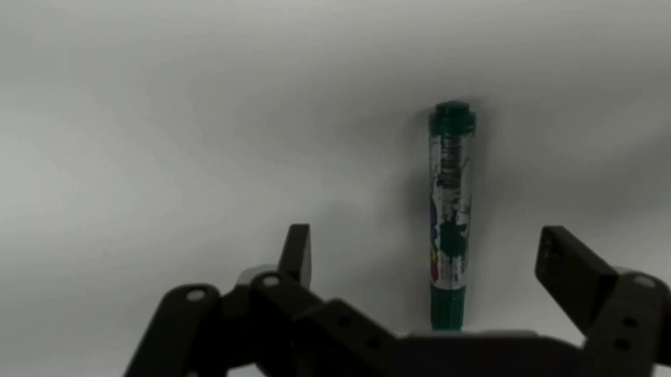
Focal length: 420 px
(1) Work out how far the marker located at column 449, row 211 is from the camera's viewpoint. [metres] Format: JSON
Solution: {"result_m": 0.186}
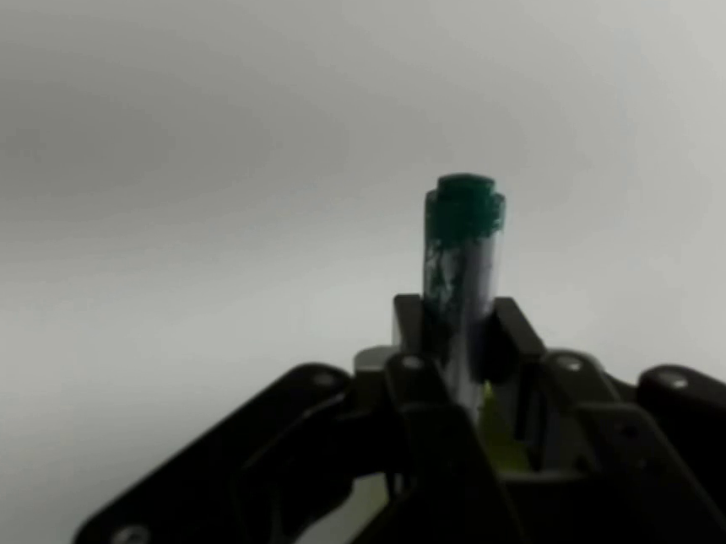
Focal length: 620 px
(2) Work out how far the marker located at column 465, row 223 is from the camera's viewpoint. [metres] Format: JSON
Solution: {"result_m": 0.145}
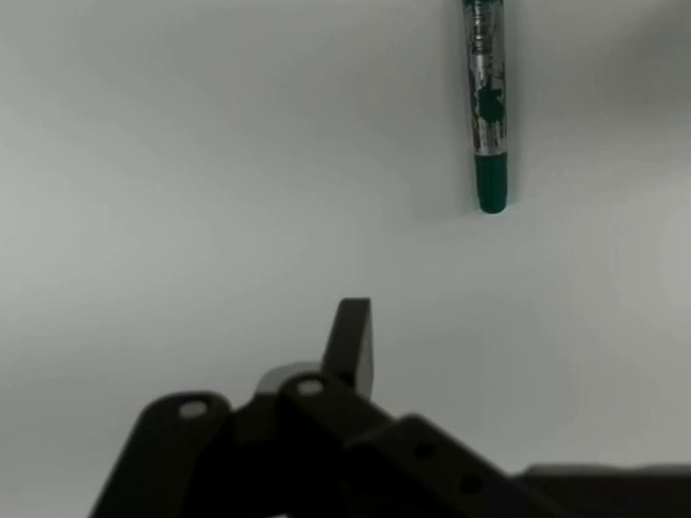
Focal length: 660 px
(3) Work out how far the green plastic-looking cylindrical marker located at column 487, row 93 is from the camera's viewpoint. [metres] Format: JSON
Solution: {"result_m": 0.320}
